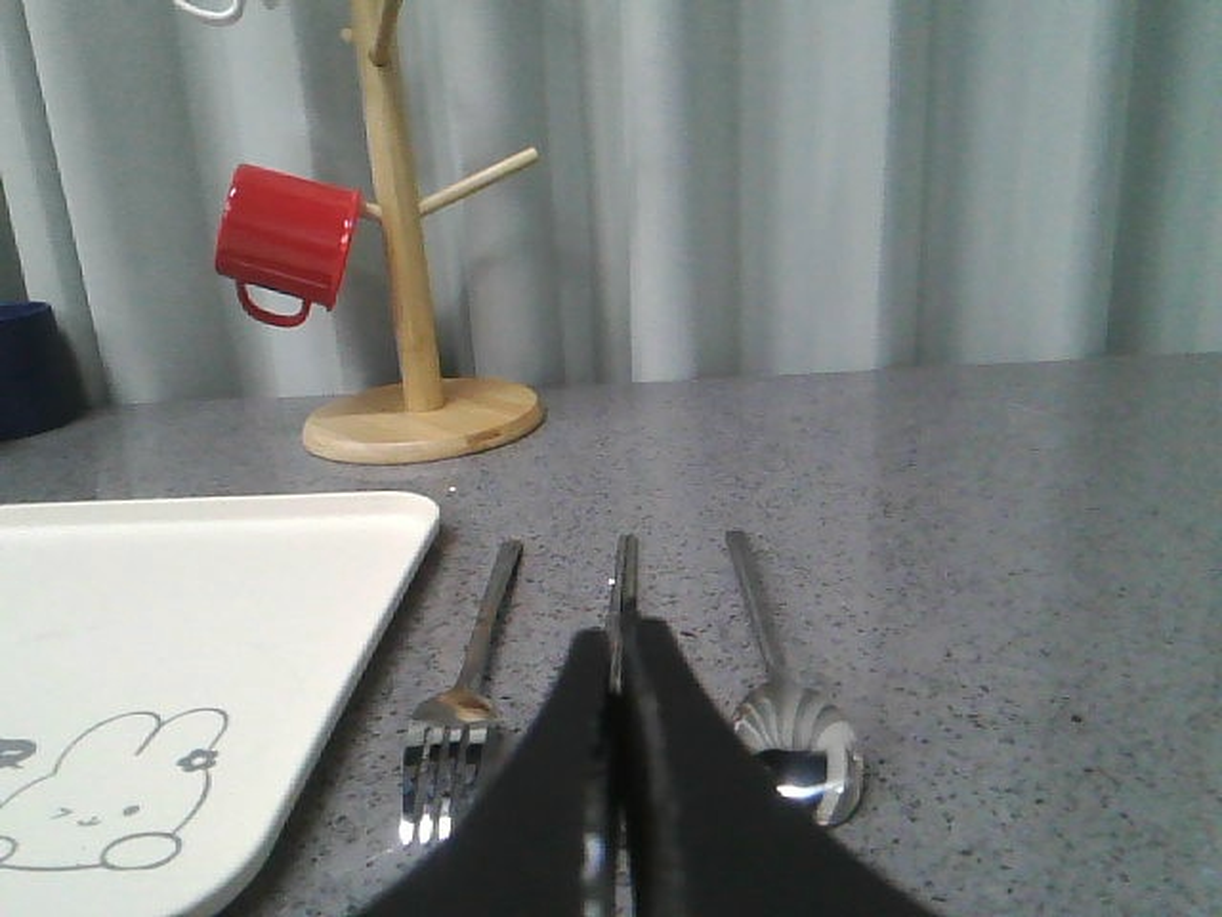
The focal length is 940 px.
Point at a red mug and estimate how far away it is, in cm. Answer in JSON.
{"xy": [287, 230], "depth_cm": 51.3}
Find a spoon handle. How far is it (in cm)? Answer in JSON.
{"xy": [736, 539], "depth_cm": 41.4}
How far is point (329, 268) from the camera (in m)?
0.523
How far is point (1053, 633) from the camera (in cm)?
33.1
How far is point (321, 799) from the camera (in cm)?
27.0
